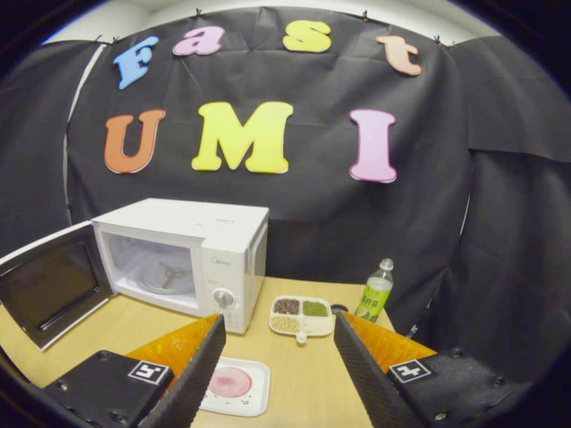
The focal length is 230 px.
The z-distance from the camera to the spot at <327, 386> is 30.1cm.
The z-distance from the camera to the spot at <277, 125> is 70.5cm.
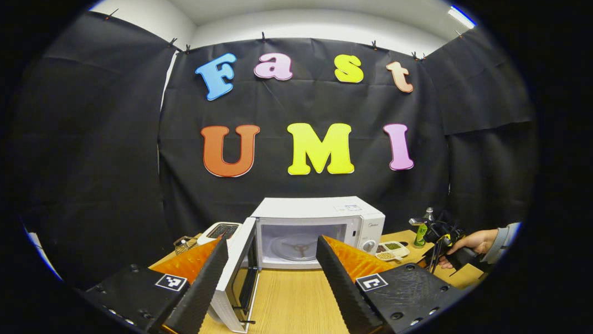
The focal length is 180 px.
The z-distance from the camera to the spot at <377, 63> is 92.3cm.
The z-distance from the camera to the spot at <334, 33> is 95.7cm.
